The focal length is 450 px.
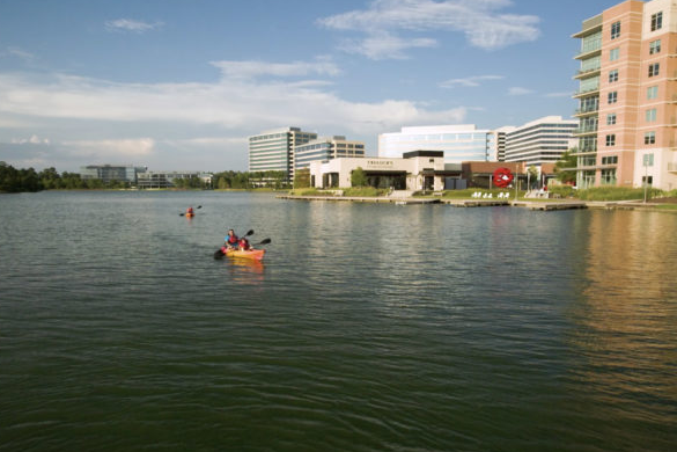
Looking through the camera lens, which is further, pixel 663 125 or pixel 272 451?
pixel 663 125

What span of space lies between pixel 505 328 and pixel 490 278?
7295 millimetres

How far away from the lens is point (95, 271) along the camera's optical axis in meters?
21.9

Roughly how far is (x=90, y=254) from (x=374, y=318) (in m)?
20.5

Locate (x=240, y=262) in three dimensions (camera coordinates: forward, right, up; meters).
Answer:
(24.44, -5.37, -1.99)

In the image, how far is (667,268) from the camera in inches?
887

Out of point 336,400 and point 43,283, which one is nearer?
point 336,400

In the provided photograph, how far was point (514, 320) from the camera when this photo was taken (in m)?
14.2

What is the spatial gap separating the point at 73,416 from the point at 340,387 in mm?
5265

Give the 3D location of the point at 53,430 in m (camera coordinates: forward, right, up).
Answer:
(8.17, -5.19, -3.72)

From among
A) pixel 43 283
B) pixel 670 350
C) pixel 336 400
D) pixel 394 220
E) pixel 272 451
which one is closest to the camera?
pixel 272 451

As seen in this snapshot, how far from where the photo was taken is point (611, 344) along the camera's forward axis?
1214 cm

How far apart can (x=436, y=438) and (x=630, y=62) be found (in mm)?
81994

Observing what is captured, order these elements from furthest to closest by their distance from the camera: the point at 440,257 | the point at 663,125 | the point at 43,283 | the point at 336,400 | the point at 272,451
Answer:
the point at 663,125
the point at 440,257
the point at 43,283
the point at 336,400
the point at 272,451

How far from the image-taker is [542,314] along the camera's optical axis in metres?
14.9

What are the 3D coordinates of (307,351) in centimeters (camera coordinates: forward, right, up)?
(1164, -81, -327)

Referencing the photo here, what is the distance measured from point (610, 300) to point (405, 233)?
23.0m

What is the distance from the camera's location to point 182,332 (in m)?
13.1

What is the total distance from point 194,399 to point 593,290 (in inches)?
629

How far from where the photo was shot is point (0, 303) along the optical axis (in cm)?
1624

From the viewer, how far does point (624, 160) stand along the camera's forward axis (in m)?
72.0

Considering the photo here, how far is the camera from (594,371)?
10.5 metres

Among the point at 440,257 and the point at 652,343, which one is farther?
the point at 440,257
